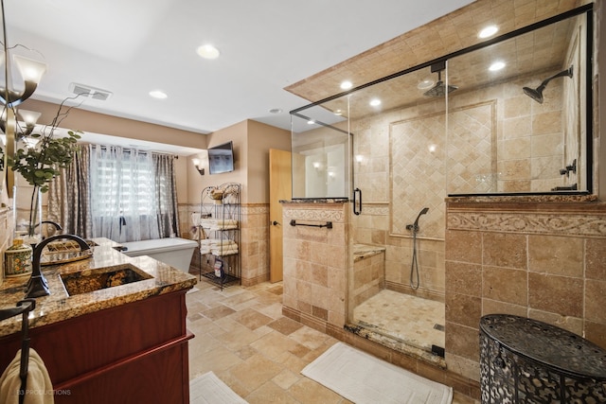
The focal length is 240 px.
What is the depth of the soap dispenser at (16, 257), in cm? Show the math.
Edges: (17, 238), (17, 276)
Real size ≈ 20.4 cm
Apparent size = 276 - 238 = 38 px
Depth = focal length · real size / apparent size = 240 · 20.4 / 38 = 128.8 cm
